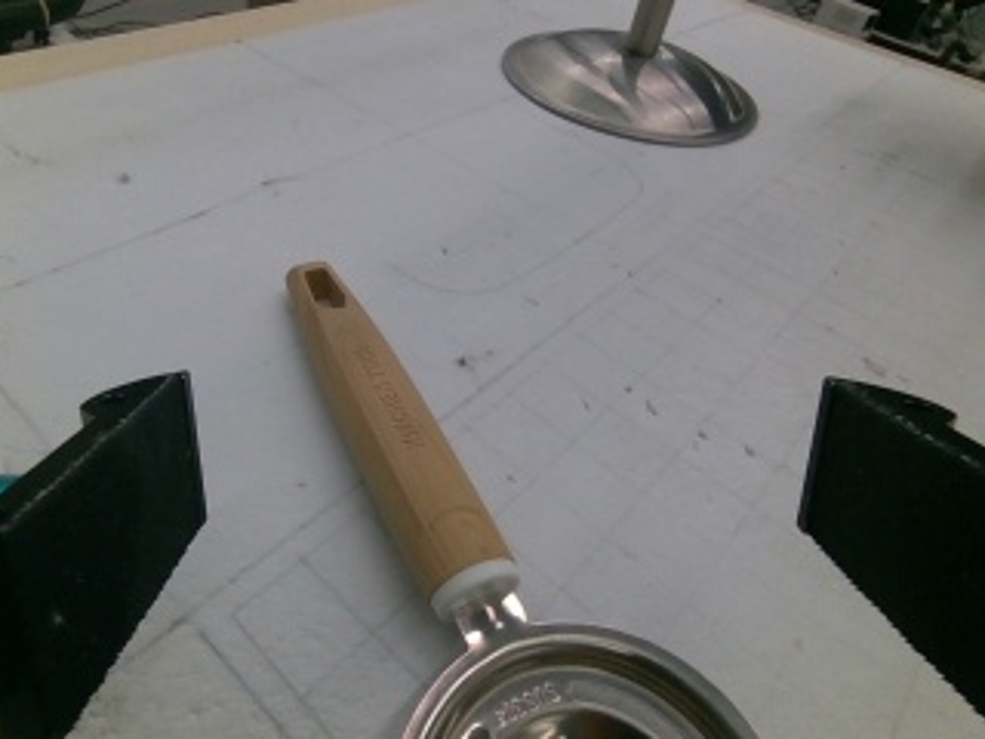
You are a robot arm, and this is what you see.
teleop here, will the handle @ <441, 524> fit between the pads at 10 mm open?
no
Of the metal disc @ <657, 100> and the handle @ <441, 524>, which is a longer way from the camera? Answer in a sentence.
Between the metal disc @ <657, 100> and the handle @ <441, 524>, the object deeper in the scene is the metal disc.
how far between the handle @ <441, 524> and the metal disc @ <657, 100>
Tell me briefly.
Straight-line distance, the handle @ <441, 524> to the metal disc @ <657, 100>: 30.8 cm.
